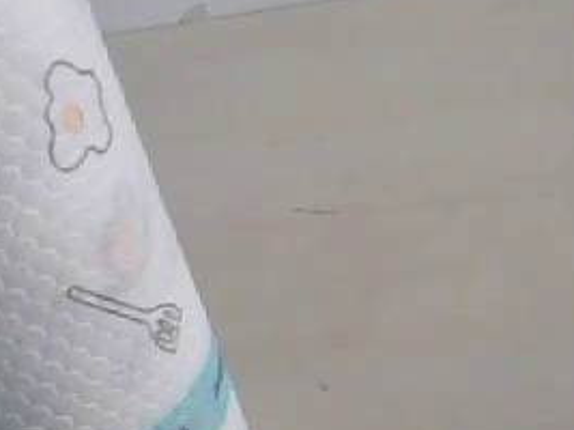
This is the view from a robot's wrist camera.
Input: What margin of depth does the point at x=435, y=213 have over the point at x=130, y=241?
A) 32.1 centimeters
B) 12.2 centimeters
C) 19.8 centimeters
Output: C)
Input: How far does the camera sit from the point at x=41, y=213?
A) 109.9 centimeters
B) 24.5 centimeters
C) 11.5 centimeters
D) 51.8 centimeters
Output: B)
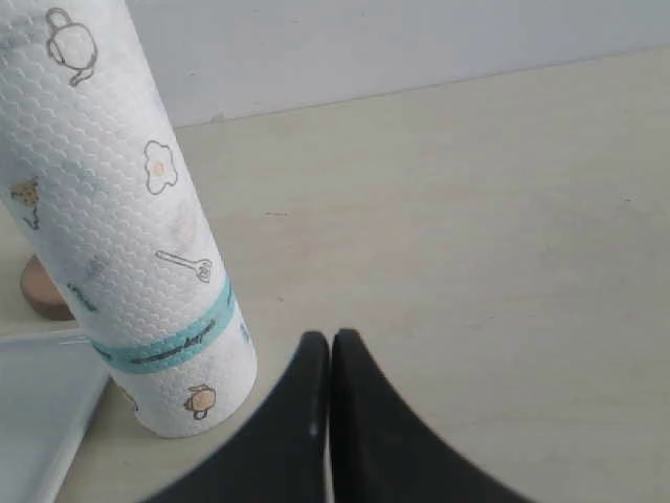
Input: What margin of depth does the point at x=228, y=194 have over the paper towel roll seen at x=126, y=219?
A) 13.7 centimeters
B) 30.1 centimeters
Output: B)
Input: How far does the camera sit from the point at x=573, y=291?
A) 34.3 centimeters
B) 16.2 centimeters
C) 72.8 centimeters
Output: A)
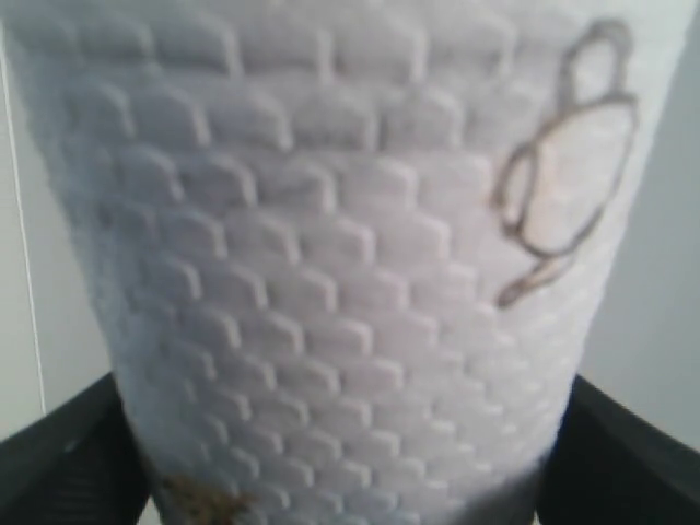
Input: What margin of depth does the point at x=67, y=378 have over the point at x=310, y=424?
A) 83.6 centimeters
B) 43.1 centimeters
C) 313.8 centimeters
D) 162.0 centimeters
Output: A)
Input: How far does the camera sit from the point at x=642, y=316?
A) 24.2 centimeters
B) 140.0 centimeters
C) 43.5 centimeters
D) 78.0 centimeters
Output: C)
